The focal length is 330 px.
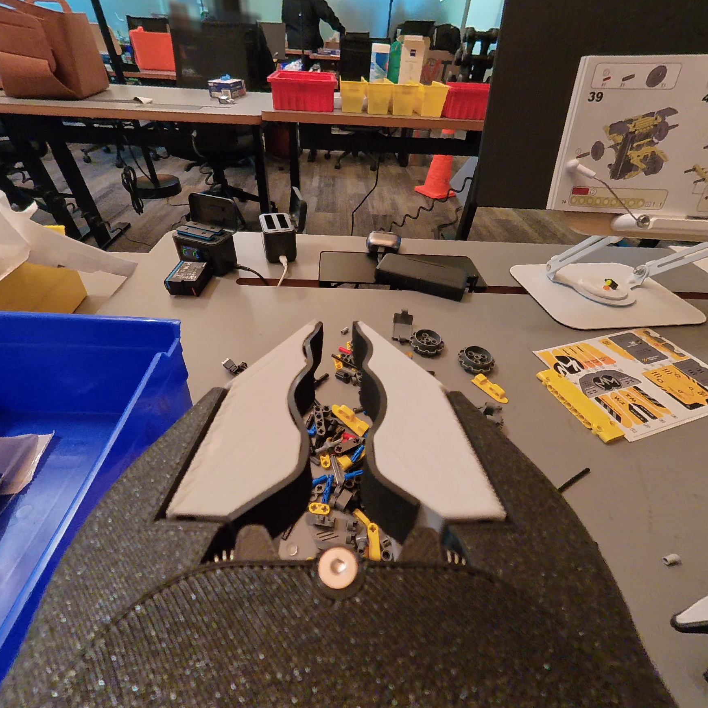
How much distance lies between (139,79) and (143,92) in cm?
238.5

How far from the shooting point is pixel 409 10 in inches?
175.62

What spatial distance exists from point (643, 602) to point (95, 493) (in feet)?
1.099

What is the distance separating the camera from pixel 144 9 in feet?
12.724

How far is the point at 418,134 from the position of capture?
160.2cm

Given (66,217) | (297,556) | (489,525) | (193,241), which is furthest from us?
(66,217)

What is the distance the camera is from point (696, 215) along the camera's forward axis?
0.343 m

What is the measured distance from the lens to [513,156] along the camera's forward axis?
0.333 meters

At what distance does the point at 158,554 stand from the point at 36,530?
0.260 m

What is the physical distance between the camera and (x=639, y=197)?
0.340 meters

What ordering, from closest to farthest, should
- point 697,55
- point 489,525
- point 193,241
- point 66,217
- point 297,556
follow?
point 489,525
point 297,556
point 697,55
point 193,241
point 66,217

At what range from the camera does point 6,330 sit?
0.231 metres

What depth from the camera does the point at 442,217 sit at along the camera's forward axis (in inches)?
107.00

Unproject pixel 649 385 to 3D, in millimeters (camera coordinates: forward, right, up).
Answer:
(370, 323, -36)

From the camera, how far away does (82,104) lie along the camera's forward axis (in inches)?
52.37

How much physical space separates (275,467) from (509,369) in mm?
358

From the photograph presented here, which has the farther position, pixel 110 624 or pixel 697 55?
pixel 697 55

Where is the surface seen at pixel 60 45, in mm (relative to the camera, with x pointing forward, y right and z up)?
(1279, -1161, 1212)

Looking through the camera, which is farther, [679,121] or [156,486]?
[679,121]

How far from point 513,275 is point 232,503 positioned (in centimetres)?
56.2

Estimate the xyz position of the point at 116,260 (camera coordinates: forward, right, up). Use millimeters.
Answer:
(447, -330, 129)

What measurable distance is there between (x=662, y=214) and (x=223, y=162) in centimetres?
233.3

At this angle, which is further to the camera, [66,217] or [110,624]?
[66,217]
